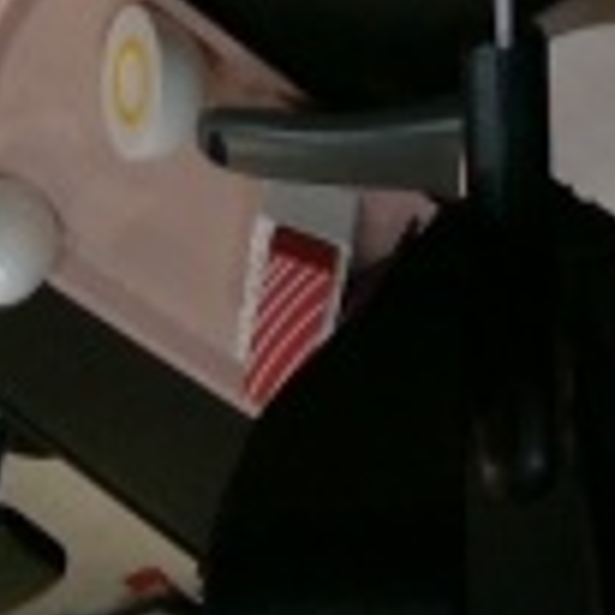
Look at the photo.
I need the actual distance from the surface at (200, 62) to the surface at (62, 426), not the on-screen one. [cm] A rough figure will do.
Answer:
25 cm
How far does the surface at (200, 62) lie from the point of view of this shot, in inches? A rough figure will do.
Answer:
13 in
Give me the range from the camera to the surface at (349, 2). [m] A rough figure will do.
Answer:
0.31 m
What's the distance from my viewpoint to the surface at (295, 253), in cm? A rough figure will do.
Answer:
35 cm
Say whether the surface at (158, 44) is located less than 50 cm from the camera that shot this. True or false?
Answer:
True
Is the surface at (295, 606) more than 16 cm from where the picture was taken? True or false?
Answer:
False
